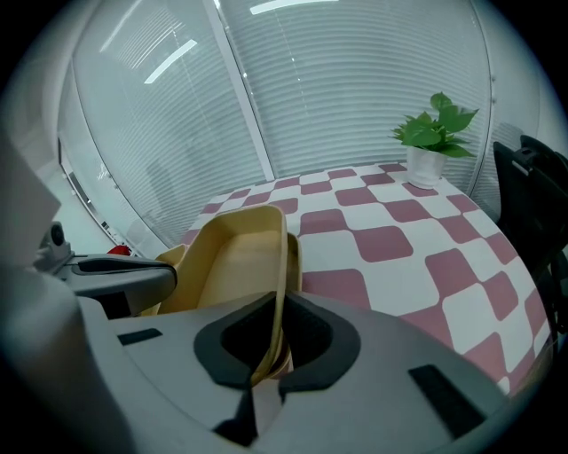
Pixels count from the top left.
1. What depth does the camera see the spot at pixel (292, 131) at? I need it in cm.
38.3 centimeters
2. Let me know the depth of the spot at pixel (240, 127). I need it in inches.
15.1 inches
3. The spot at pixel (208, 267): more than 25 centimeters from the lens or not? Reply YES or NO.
NO
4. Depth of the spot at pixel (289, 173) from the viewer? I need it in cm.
47.8 centimeters
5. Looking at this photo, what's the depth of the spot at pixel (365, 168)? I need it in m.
0.364 meters
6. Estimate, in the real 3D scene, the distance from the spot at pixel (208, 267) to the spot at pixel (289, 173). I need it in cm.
42.3 centimeters
